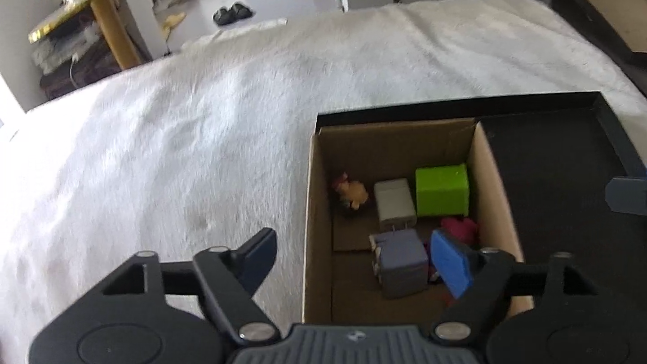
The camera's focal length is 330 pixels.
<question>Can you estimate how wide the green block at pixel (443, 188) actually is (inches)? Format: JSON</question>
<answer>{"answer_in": 1.9}</answer>
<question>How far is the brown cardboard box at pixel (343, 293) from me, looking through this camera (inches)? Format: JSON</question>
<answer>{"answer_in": 10.9}</answer>
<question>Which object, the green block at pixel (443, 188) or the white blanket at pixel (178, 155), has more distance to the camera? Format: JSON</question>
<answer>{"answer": "white blanket"}</answer>
